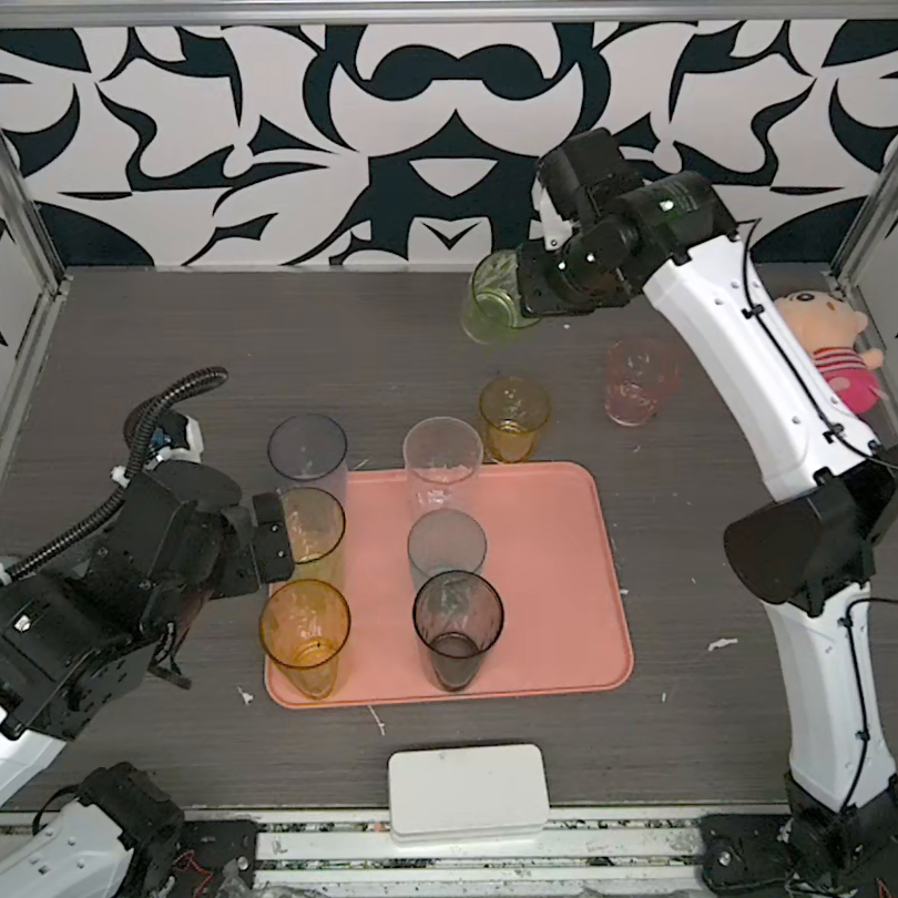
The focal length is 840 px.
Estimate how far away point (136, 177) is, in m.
1.16
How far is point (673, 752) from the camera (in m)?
0.83
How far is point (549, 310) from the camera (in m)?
0.77
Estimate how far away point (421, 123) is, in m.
1.11
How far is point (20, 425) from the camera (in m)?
1.10
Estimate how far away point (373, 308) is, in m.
1.25
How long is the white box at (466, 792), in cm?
14.7
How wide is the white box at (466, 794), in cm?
7.7
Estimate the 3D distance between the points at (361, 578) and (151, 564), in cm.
47.2
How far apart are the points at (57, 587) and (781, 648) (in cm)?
51.5
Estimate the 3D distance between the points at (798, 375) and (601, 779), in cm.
47.3
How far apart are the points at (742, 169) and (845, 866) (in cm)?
83.9
